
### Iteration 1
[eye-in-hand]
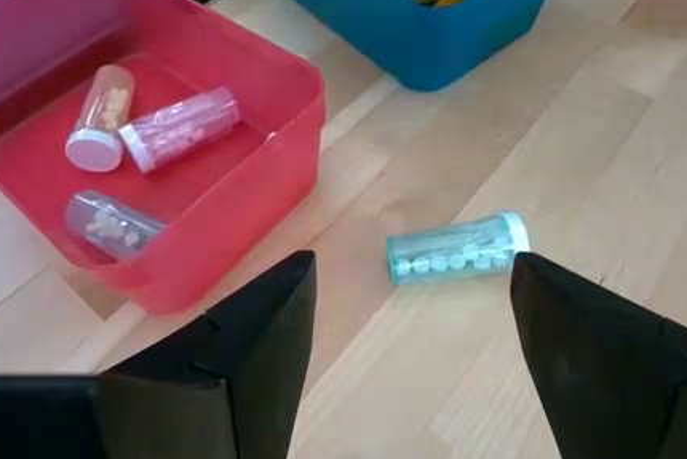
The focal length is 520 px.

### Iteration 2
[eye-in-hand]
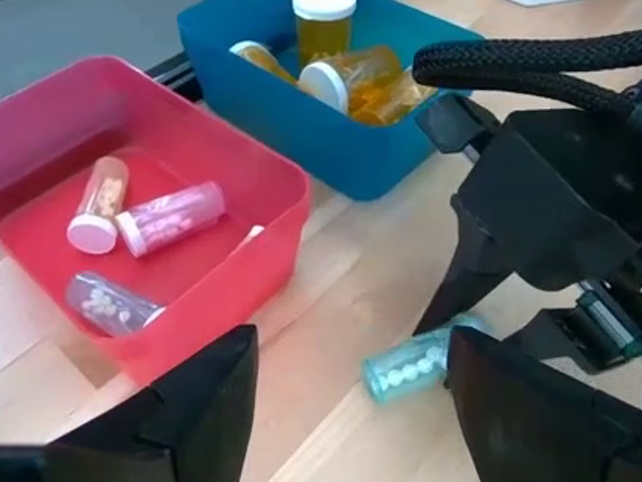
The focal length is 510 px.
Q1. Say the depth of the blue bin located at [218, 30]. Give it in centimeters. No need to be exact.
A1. approx. 37 cm

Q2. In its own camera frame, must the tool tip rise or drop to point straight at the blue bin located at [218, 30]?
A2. up

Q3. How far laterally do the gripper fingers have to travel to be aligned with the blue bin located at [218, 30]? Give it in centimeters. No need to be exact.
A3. left: 8 cm

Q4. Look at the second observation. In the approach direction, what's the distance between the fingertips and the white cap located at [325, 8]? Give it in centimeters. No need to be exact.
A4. approx. 30 cm

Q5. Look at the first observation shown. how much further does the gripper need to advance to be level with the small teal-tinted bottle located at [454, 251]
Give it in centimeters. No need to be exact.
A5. approx. 12 cm

